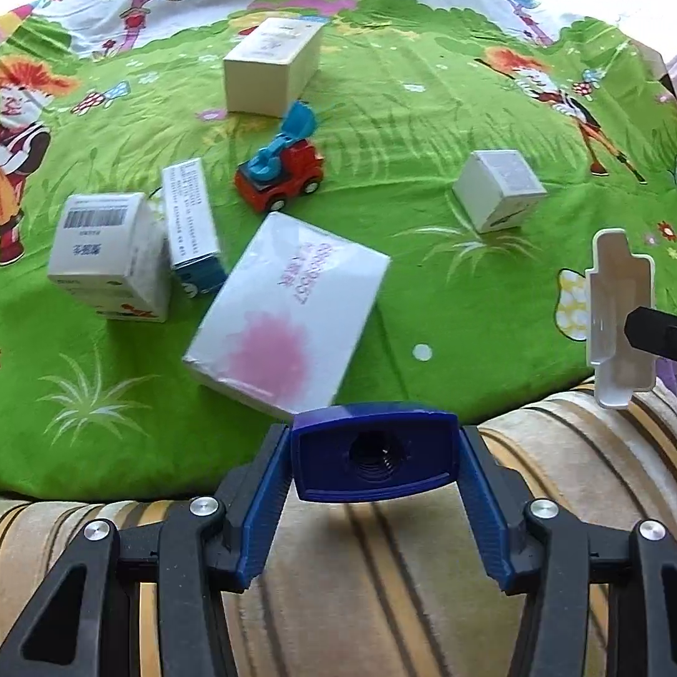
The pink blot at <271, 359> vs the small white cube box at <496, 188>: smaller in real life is the pink blot.
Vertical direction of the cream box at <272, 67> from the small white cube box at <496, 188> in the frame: up
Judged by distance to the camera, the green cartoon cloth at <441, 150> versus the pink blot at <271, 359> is farther.
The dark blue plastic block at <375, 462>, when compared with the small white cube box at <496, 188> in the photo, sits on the left.
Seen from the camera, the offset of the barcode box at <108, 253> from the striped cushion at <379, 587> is 0.11 m to the left, 0.11 m up and 0.02 m forward.
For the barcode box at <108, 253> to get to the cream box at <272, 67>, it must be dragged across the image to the right.
